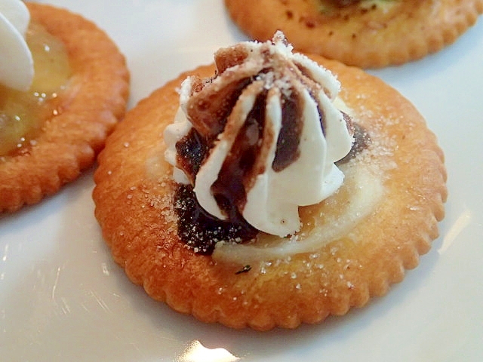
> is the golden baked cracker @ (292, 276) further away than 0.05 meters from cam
yes
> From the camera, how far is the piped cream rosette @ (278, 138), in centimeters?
about 11.7 centimeters
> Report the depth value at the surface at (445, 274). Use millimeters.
about 127 millimeters
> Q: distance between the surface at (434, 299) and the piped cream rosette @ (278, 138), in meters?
about 0.032 meters
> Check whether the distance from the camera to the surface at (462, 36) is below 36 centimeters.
yes
